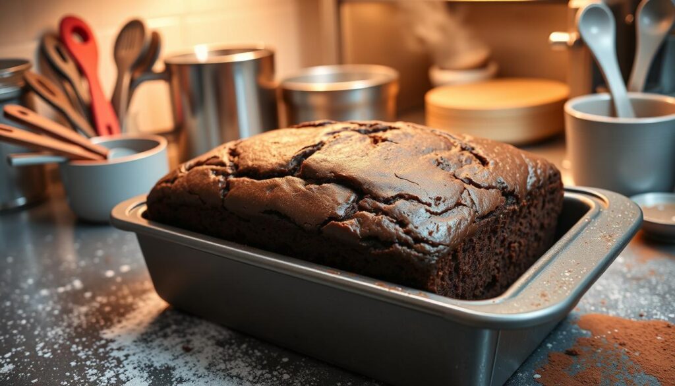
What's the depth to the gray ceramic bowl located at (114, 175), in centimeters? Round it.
85 cm.
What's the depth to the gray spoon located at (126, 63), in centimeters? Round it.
95 cm.
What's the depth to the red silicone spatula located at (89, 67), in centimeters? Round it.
94 cm.
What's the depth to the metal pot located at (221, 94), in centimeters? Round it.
94 cm.
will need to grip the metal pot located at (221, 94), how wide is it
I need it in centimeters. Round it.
11 cm.
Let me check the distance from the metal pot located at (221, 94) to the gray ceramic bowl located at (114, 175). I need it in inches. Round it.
6 in.
